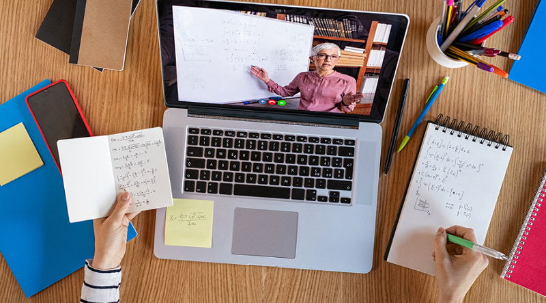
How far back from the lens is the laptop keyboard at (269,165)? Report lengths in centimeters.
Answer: I'd estimate 62.9 cm.
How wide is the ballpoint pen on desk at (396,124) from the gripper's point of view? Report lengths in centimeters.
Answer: Close to 0.8 cm.
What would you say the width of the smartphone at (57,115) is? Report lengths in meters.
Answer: 0.075 m wide.
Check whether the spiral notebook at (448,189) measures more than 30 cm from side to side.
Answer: No.
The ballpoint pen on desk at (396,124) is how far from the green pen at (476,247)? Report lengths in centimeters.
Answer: I'd say 21.9 cm.
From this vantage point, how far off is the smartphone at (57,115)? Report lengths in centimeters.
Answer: Close to 64.4 cm.
